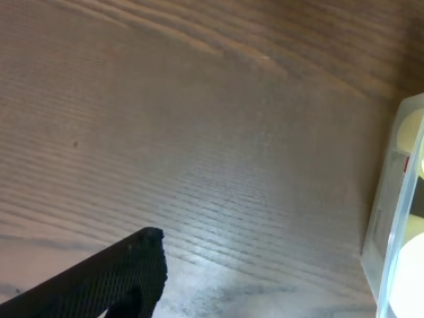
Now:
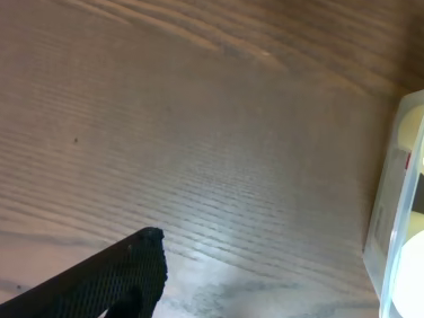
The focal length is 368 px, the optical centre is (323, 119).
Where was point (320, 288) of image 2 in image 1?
[319, 291]
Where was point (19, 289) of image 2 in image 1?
[18, 292]
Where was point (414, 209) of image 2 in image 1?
[412, 212]
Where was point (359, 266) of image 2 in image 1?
[357, 269]
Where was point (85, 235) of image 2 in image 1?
[84, 238]
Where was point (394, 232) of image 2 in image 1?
[391, 235]
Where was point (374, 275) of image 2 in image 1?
[372, 278]
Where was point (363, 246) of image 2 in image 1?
[361, 249]
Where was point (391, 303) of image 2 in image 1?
[388, 306]
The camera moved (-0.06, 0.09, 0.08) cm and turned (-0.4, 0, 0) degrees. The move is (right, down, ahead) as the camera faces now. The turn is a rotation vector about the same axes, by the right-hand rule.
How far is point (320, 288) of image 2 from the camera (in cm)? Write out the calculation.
Match in image 1: (319, 291)
Lens distortion: small
With the camera's turn undone = (319, 291) rotated by (0.4, 0, 0) degrees = (319, 288)
Shift in x = 319 - 320 = -1 px, too small to triangulate
Depth: about 33.2 cm
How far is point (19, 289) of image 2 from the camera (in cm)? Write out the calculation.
Match in image 1: (18, 292)
Lens distortion: too large to triangulate
Depth: about 29.9 cm
